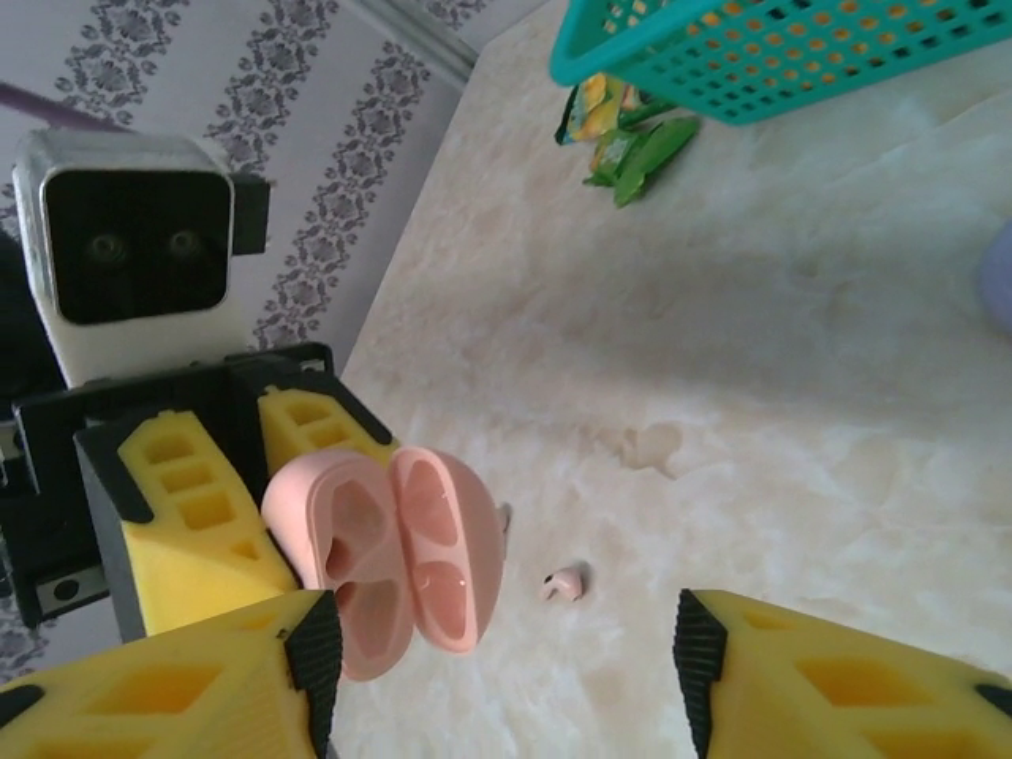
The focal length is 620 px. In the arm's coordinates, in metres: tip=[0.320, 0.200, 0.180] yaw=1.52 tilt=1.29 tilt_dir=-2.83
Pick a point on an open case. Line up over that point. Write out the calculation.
Open case: at (396, 554)
Where the gripper would land: (964, 736)
Gap right in the picture ≈ -0.037 m
Gap up in the picture ≈ 0.024 m
Picture right, in the arm's axes = (cos(yaw), sin(yaw)) = (cos(1.52), sin(1.52)) = (0.051, 0.999)
Picture up, in the arm's axes = (-sin(yaw), cos(yaw)) = (-0.999, 0.051)
Move = gap right · picture right + gap up · picture up = -0.037 · (0.051, 0.999) + 0.024 · (-0.999, 0.051) = (-0.026, -0.036) m
Target = tip + move = (0.320, 0.200) + (-0.026, -0.036) = (0.294, 0.164) m
Distance to move = √((-0.026)² + (-0.036)²) = 0.044 m
Lined up before moving (within 0.02 m)? 0.044 ≥ 0.02, so no
